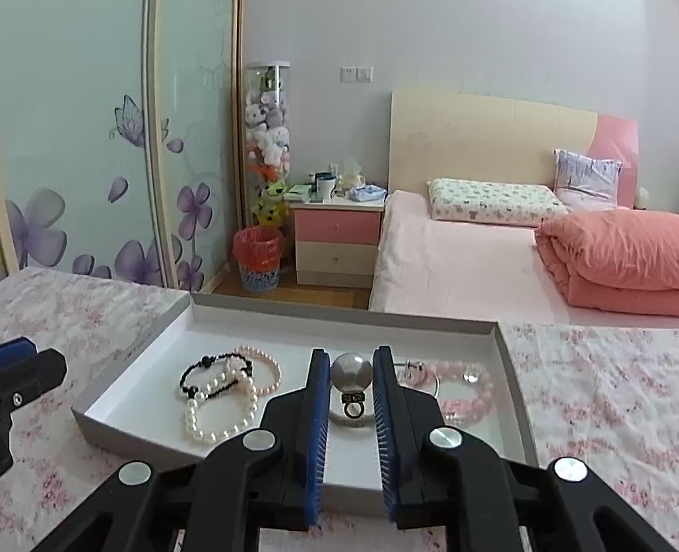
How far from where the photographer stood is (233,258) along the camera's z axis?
233.9cm

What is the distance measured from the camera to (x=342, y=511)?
8.72 inches

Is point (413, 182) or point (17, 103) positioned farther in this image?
point (413, 182)

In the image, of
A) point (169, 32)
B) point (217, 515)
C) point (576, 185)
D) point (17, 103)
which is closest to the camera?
point (217, 515)

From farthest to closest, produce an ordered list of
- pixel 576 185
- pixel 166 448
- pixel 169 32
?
pixel 576 185 > pixel 169 32 > pixel 166 448

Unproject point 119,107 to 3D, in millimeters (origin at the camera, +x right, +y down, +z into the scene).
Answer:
(-804, -596, 1228)

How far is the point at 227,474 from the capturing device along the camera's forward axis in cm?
6.3

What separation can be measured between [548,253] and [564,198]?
26.79 inches

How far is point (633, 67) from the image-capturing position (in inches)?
66.68

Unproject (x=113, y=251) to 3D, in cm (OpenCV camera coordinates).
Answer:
(-82.4, -8.0, 132.4)

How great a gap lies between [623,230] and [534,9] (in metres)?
1.510

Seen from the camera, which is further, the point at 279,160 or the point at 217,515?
the point at 279,160

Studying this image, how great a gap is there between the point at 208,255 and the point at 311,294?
0.576 metres

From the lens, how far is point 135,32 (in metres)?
1.200

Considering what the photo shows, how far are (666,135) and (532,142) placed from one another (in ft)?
3.270

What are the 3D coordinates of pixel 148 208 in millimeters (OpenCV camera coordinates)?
(-775, -265, 1511)

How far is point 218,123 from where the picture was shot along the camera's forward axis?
6.512 ft

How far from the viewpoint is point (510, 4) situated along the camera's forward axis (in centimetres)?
172.0

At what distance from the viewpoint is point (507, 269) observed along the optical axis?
131.0 centimetres

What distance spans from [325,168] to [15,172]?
168.1cm

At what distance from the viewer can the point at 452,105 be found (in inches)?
76.88

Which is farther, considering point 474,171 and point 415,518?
point 474,171

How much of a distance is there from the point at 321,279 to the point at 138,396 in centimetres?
182.9
